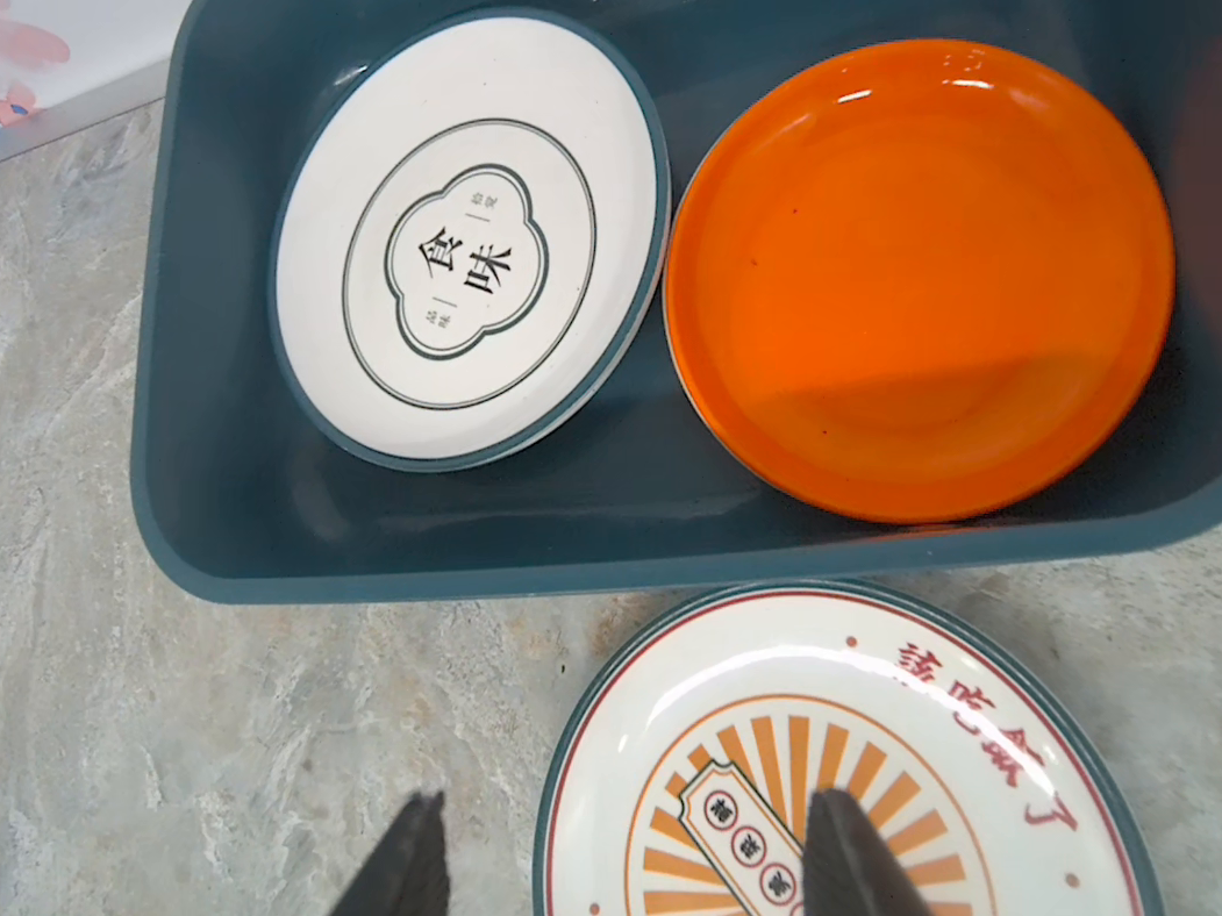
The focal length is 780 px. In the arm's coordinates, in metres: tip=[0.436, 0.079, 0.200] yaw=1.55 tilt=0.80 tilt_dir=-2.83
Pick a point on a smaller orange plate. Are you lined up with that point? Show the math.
Smaller orange plate: at (917, 279)
Spot straight below the gripper: (771, 709)
Error right in the image: about 0.058 m
Error up in the image: about 0.127 m
Image right, in the arm's axes = (cos(yaw), sin(yaw)) = (cos(1.55), sin(1.55)) = (0.021, 1.000)
Image up, in the arm's axes = (-sin(yaw), cos(yaw)) = (-1.000, 0.021)
Move = error right * image right + error up * image up = 0.058 * (0.021, 1.000) + 0.127 * (-1.000, 0.021) = (-0.126, 0.061) m
Goal = tip + move = (0.436, 0.079) + (-0.126, 0.061) = (0.310, 0.140) m
Distance to move = sqrt((-0.126)^2 + 0.061^2) = 0.140 m
Lined up (within 0.02 m)? 0.140 >= 0.02, so no
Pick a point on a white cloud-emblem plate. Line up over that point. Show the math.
White cloud-emblem plate: at (467, 244)
Spot straight below the gripper: (771, 709)
Error right in the image: about -0.108 m
Error up in the image: about 0.165 m
Image right, in the arm's axes = (cos(yaw), sin(yaw)) = (cos(1.55), sin(1.55)) = (0.021, 1.000)
Image up, in the arm's axes = (-sin(yaw), cos(yaw)) = (-1.000, 0.021)
Move = error right * image right + error up * image up = -0.108 * (0.021, 1.000) + 0.165 * (-1.000, 0.021) = (-0.167, -0.105) m
Goal = tip + move = (0.436, 0.079) + (-0.167, -0.105) = (0.269, -0.026) m
Distance to move = sqrt((-0.167)^2 + (-0.105)^2) = 0.197 m
Lined up already (within 0.02 m)? 0.197 >= 0.02, so no
